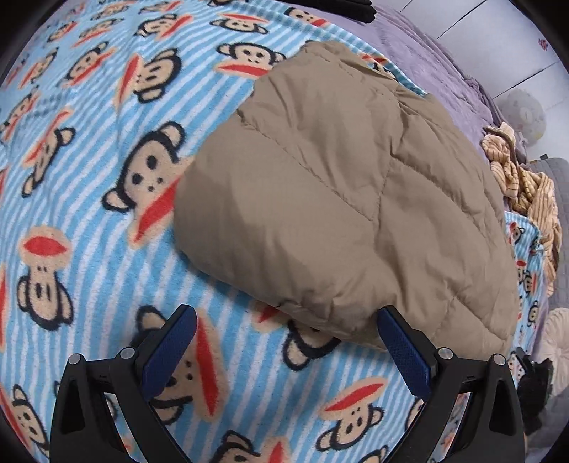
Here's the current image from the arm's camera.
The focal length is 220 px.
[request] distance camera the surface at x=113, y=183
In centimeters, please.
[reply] 12 centimeters
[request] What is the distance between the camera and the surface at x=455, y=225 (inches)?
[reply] 5 inches
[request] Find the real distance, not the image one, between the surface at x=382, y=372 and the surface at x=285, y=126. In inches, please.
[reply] 8 inches
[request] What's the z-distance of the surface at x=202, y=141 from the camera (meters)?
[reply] 0.14 meters
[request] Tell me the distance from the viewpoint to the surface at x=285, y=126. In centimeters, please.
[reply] 13 centimeters
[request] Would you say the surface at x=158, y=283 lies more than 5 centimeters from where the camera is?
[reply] yes
